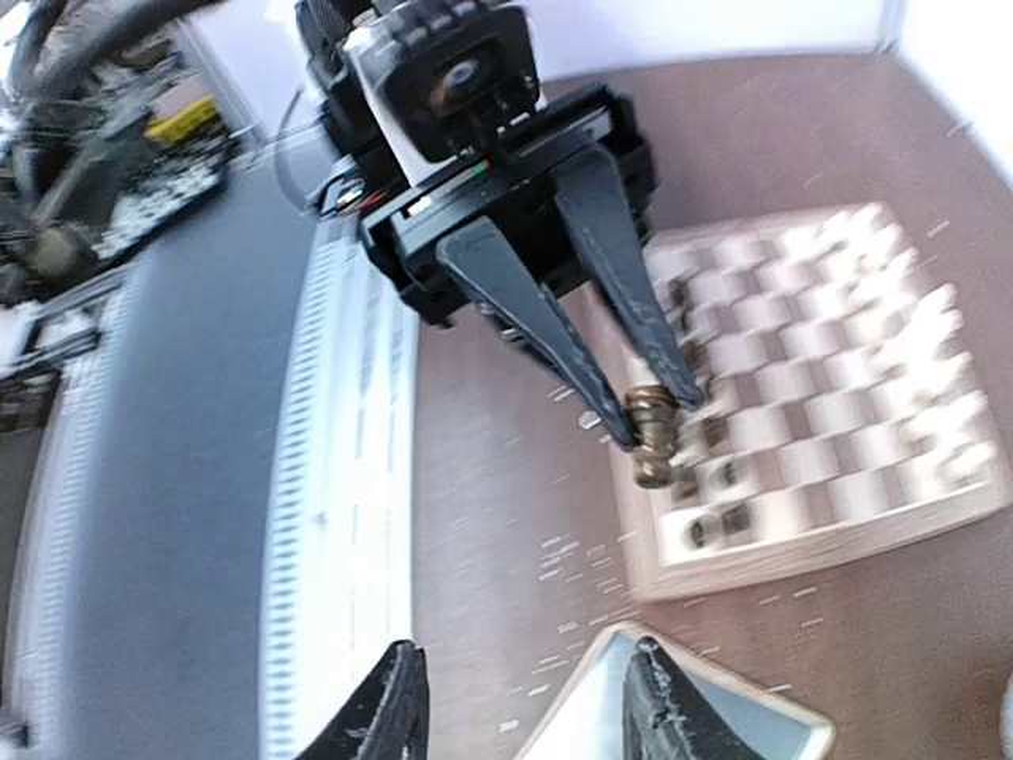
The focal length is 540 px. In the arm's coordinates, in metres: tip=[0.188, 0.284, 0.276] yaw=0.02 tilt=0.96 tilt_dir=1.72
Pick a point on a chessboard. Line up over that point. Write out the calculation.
Chessboard: at (842, 442)
Spot straight below the gripper: (597, 663)
Gap right in the picture ≈ 0.182 m
Gap up in the picture ≈ 0.123 m
Picture right, in the arm's axes = (cos(yaw), sin(yaw)) = (cos(0.02), sin(0.02)) = (1.000, 0.020)
Picture up, in the arm's axes = (-sin(yaw), cos(yaw)) = (-0.020, 1.000)
Move = gap right · picture right + gap up · picture up = 0.182 · (1.000, 0.020) + 0.123 · (-0.020, 1.000) = (0.180, 0.127) m
Target = tip + move = (0.188, 0.284) + (0.180, 0.127) = (0.368, 0.411) m
Length of the move = √(0.180² + 0.127²) = 0.220 m
Lined up already (within 0.02 m)? 0.220 ≥ 0.02, so no
